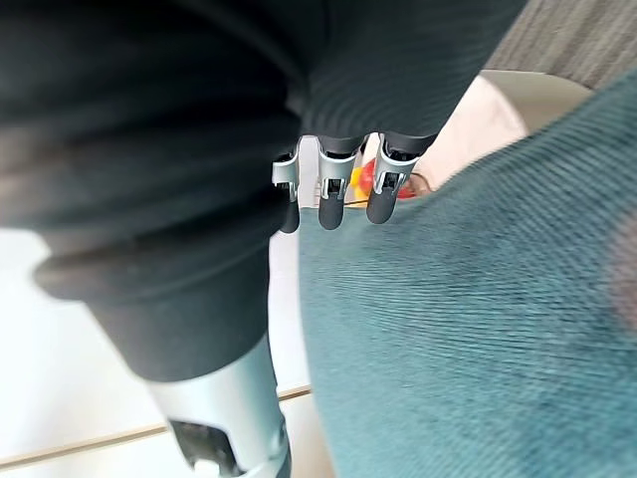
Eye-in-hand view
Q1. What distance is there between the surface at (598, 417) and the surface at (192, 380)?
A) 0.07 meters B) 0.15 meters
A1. B) 0.15 meters

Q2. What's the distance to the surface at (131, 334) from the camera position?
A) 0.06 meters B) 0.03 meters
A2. A) 0.06 meters

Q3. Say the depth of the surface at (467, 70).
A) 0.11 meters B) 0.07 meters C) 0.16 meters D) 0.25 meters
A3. B) 0.07 meters

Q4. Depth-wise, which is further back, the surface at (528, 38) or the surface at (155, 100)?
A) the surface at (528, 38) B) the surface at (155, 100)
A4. A) the surface at (528, 38)

